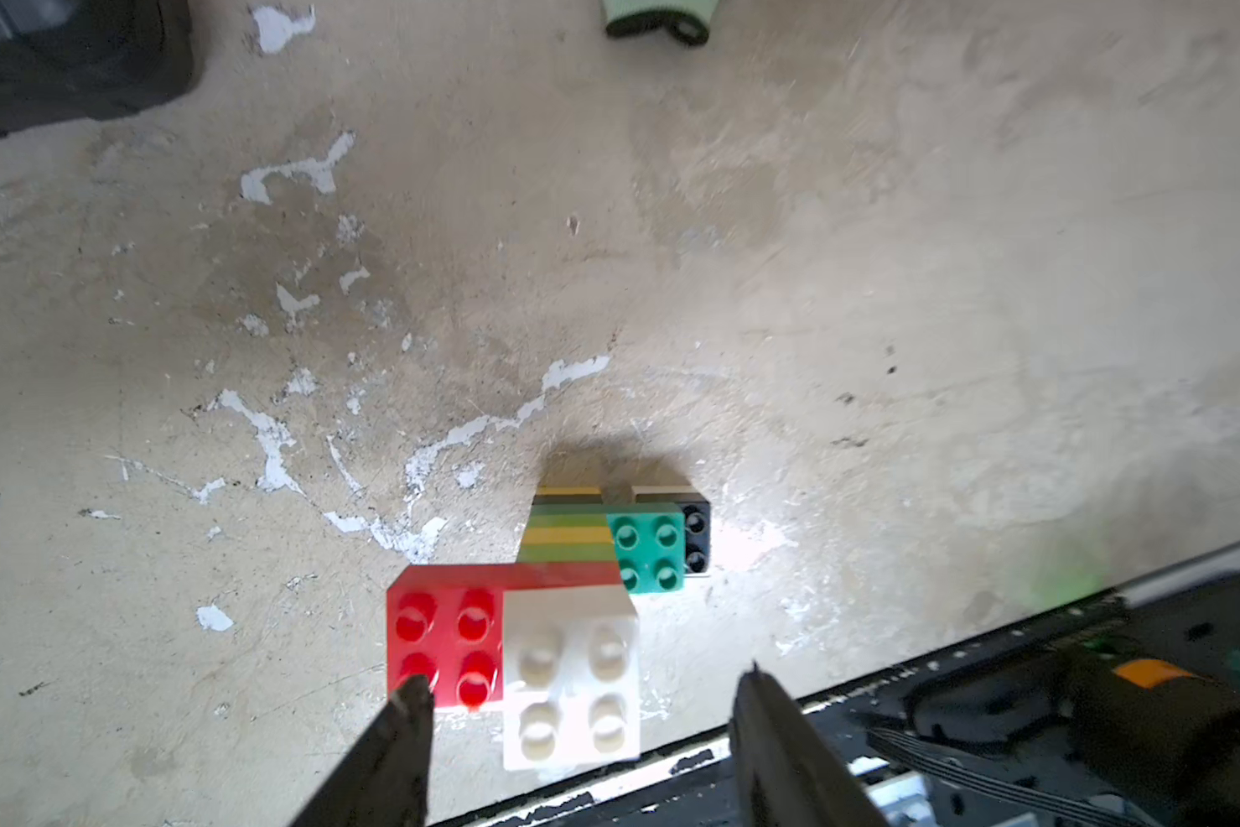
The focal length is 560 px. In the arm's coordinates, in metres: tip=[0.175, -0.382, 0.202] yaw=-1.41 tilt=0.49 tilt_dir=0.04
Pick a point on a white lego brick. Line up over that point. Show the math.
White lego brick: at (570, 631)
Spot straight below the gripper: (586, 624)
Gap right in the picture ≈ -0.004 m
Gap up in the picture ≈ 0.000 m
Picture right, in the arm's axes = (cos(yaw), sin(yaw)) = (cos(-1.41), sin(-1.41)) = (0.160, -0.987)
Picture up, in the arm's axes = (-sin(yaw), cos(yaw)) = (0.987, 0.160)
Move = gap right × picture right + gap up × picture up = -0.004 × (0.160, -0.987) + 0.000 × (0.987, 0.160) = (-0.001, 0.004) m
New position = tip + move = (0.175, -0.382) + (-0.001, 0.004) = (0.174, -0.378) m
Length of the move = √((-0.001)² + 0.004²) = 0.004 m
Lined up before the move (within 0.02 m)? 0.004 < 0.02, so yes
